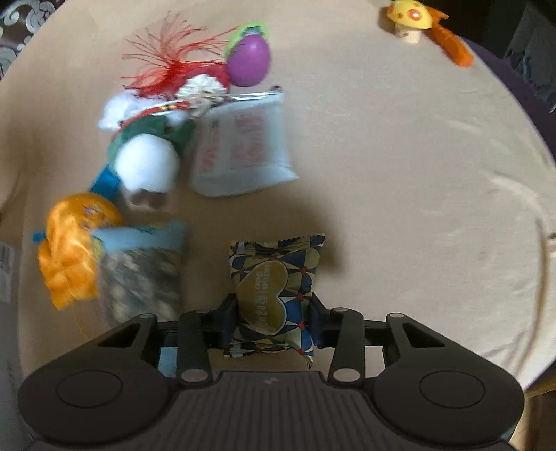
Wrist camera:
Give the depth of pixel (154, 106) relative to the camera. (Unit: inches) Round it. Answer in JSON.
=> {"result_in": 9}
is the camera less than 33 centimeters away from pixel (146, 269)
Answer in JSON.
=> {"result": true}
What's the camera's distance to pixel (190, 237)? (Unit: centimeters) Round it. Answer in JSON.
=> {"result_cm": 21}
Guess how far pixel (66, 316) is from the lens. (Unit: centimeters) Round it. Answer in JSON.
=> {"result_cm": 20}
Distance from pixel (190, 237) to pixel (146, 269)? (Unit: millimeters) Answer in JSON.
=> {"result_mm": 48}
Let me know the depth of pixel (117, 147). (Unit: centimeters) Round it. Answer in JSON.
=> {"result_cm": 22}
